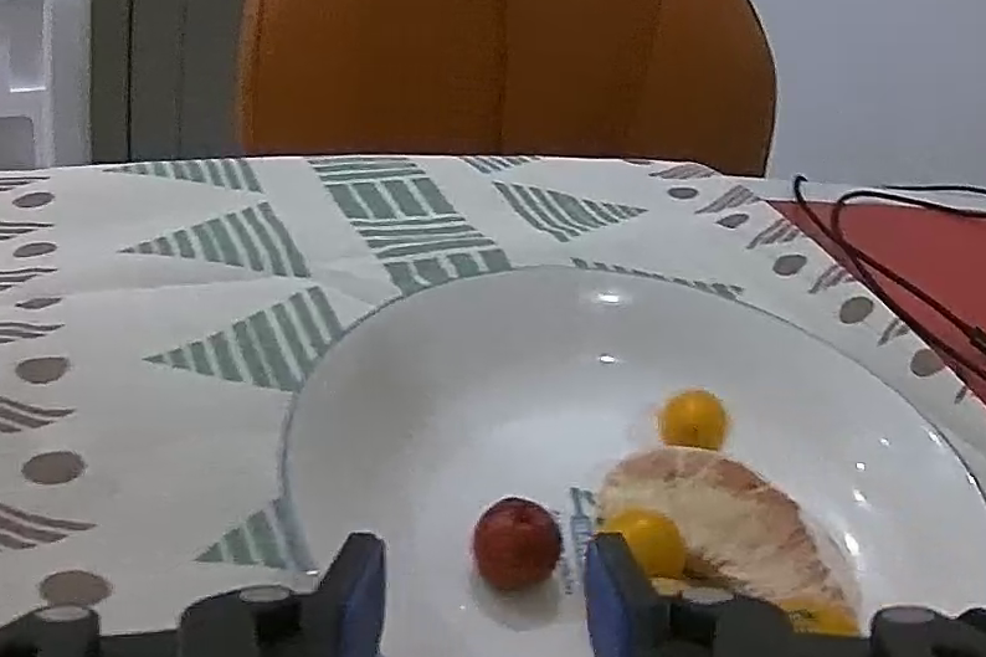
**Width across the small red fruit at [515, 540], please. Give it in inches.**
0.9 inches.

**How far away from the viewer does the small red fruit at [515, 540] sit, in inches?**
9.3 inches.

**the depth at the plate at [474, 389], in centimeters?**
29.4 centimeters.

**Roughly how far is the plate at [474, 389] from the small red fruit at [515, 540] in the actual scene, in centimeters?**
7.0 centimeters.

